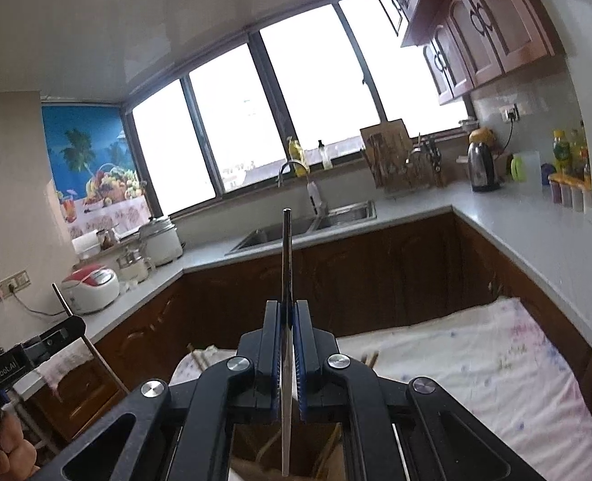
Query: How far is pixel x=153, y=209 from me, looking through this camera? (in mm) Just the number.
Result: 2208
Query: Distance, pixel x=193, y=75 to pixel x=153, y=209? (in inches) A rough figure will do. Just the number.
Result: 47
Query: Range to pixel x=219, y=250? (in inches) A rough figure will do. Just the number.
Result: 64
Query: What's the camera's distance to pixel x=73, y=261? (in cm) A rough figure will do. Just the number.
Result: 127
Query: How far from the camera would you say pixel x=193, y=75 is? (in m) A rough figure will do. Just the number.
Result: 1.85
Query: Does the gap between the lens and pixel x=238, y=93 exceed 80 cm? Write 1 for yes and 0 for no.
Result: 1
